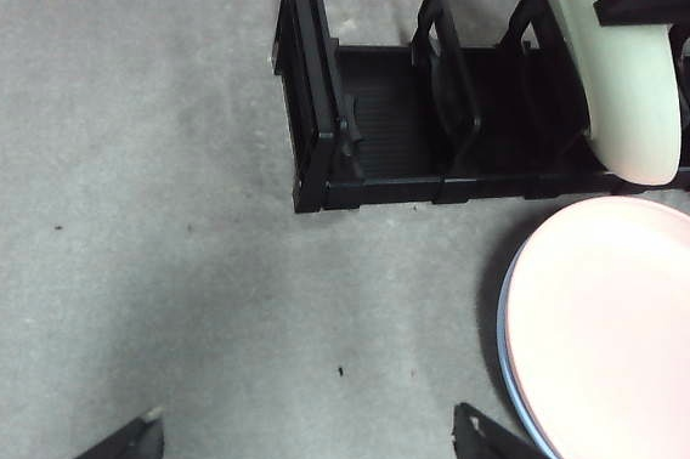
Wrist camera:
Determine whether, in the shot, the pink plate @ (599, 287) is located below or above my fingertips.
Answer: The pink plate @ (599, 287) appears above the fingertips in the shot.
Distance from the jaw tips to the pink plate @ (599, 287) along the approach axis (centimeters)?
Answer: Around 23.7cm forward.
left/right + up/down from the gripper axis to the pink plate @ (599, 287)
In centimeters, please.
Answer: You'd move 18.9cm right and 5.4cm down.
